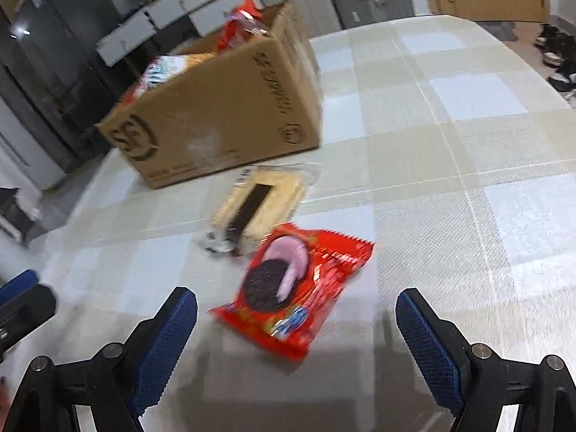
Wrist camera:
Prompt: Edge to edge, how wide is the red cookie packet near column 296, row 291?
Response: It measures about 5.7 cm.

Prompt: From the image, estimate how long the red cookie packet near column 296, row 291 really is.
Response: Somewhere around 8.1 cm.

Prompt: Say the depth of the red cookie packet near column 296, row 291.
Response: Close to 15.5 cm.

